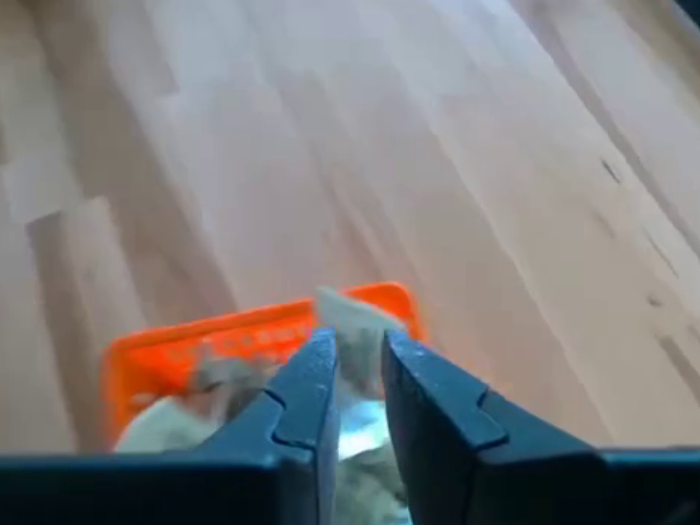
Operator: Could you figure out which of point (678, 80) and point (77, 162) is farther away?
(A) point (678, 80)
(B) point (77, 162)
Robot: A
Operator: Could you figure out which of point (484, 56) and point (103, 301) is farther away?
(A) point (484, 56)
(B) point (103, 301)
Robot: A
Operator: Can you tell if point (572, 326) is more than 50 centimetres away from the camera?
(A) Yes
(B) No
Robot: B
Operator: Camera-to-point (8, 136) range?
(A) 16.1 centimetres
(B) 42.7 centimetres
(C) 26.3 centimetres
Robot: C
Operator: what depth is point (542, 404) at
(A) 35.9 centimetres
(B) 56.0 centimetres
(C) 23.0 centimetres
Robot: C
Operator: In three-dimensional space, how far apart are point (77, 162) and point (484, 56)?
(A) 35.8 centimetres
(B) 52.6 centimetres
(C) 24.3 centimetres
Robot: C
